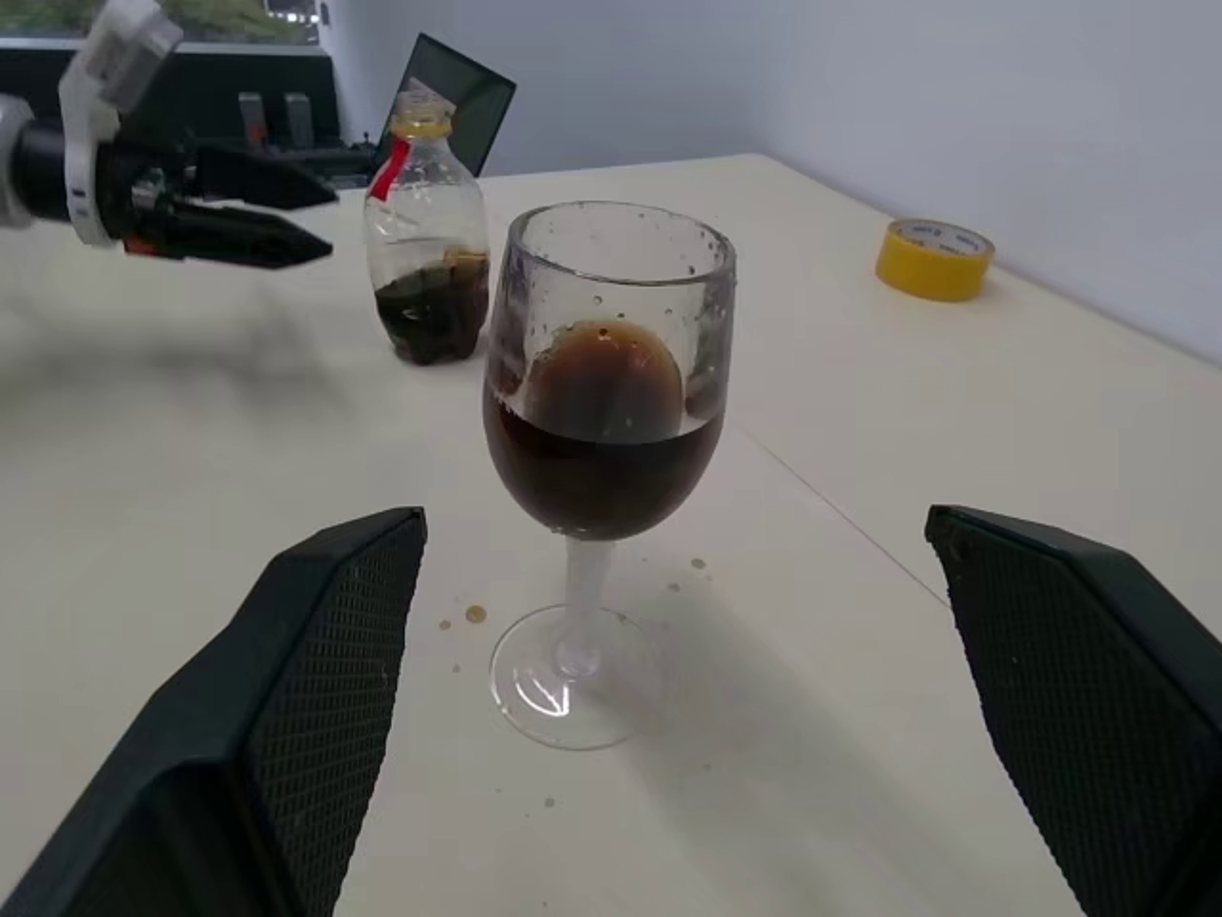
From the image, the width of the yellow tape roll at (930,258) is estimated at 3.3 inches.
